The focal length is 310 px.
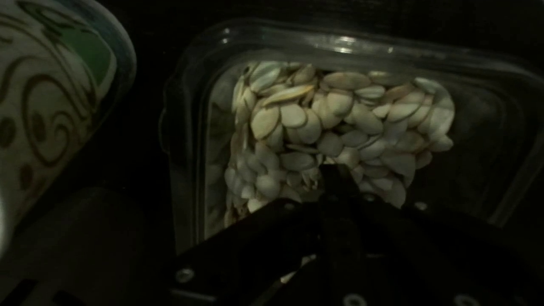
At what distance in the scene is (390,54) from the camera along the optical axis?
101mm

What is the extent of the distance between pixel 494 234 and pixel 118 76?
16.3 cm

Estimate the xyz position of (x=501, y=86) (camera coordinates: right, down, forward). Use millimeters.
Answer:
(78, -23, 107)

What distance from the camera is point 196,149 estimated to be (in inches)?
4.85

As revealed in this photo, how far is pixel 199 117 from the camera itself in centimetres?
11.6

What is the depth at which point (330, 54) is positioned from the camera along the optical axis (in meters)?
0.10

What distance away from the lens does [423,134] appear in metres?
0.15

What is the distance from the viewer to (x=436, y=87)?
0.457 feet

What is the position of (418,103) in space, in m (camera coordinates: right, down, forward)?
(0.066, -0.023, 0.143)

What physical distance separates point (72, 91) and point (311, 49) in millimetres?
82

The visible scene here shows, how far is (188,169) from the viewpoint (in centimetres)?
12.6

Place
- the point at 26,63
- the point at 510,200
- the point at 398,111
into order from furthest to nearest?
the point at 398,111 → the point at 510,200 → the point at 26,63

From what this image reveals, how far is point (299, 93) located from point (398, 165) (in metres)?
0.07

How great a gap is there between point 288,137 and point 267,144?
0.01m

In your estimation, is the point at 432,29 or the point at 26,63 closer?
the point at 26,63

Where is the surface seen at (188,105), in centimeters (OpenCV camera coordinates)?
(-3.0, -1.7, 11.1)

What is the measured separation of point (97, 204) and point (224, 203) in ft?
0.31

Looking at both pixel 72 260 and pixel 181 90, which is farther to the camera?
pixel 72 260

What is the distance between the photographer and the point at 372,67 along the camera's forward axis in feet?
0.34

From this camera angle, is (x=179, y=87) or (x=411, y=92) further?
(x=411, y=92)

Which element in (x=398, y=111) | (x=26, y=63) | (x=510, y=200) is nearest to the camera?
(x=26, y=63)

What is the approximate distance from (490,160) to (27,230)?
0.24 m

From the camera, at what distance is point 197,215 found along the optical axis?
14.3 cm
